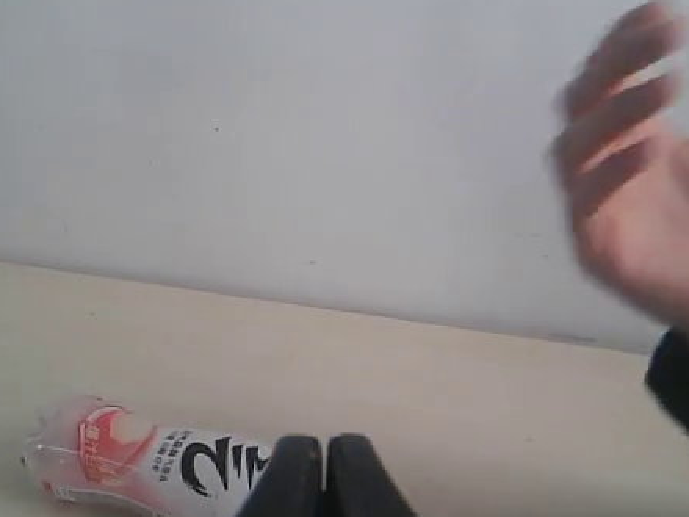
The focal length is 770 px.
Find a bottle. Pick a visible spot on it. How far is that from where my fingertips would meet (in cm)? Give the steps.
Where the fingertips would meet: at (330, 492), depth ≈ 12.0 cm
Bottle: at (94, 451), depth ≈ 49.4 cm
Ahead = object depth - fingertip depth = 49.4 - 12.0 = 37.4 cm
Right of the fingertips ≈ -14.5 cm
Down from the fingertips ≈ 7.9 cm
Distance = √(ahead² + right² + down²) = √(37.4² + (-14.5)² + 7.9²) = 40.9 cm
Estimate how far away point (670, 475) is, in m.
0.56
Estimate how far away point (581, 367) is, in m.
0.66
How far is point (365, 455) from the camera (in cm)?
10.5
